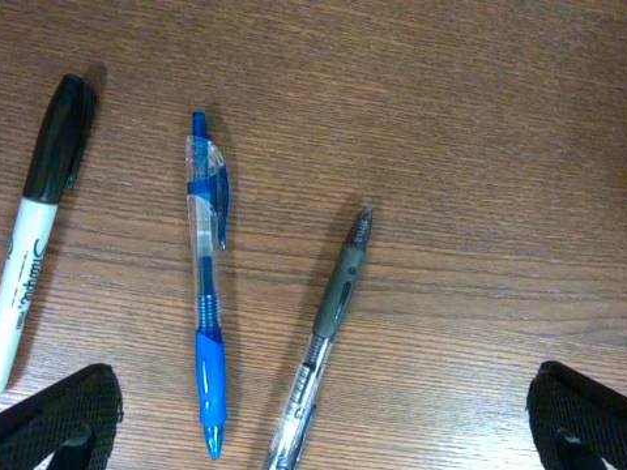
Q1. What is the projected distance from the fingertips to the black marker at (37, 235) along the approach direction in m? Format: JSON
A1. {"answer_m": 0.075}

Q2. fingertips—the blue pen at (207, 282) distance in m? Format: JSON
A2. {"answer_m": 0.093}

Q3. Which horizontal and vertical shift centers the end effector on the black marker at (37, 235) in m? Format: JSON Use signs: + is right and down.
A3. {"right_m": -0.113, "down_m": -0.001}

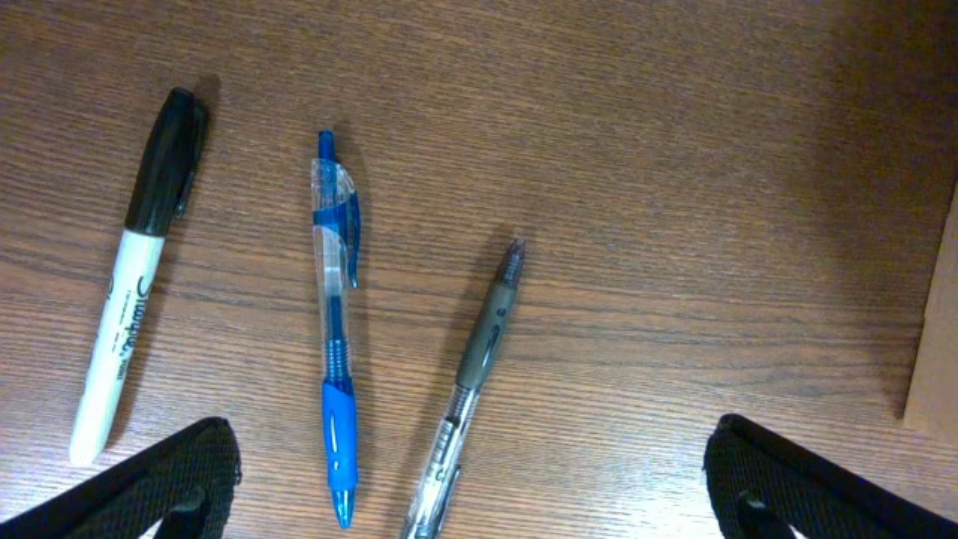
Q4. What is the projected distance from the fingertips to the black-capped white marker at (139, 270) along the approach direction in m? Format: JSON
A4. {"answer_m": 0.075}

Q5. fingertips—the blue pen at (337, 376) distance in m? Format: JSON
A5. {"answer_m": 0.092}

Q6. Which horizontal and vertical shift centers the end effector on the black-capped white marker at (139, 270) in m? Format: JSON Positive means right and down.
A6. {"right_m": -0.114, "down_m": -0.001}

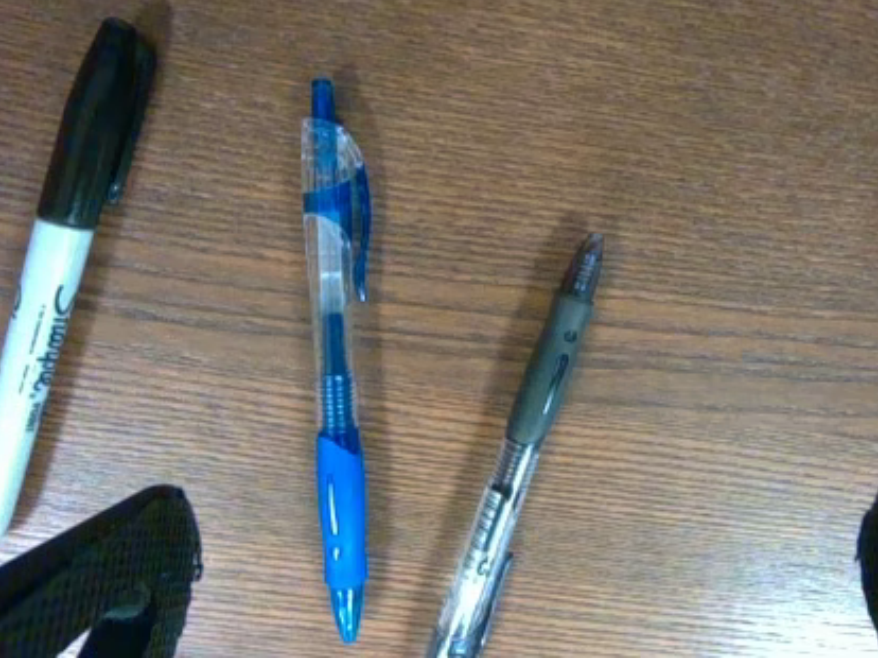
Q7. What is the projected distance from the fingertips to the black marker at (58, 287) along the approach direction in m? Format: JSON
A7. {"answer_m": 0.074}

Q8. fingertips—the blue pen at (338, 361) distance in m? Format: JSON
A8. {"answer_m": 0.093}

